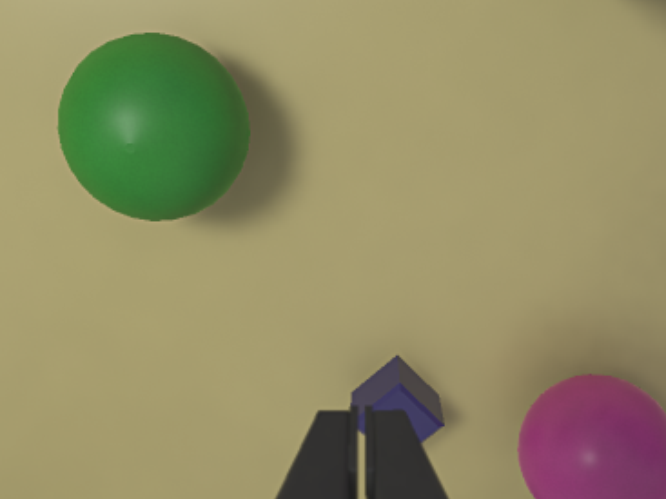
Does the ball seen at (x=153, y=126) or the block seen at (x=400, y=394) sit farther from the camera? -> the block
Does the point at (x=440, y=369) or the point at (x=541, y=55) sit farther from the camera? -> the point at (x=440, y=369)
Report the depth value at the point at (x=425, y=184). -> ~267 millimeters
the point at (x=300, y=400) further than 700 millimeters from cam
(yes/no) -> no
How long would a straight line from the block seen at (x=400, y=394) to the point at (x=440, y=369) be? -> ~30 millimeters
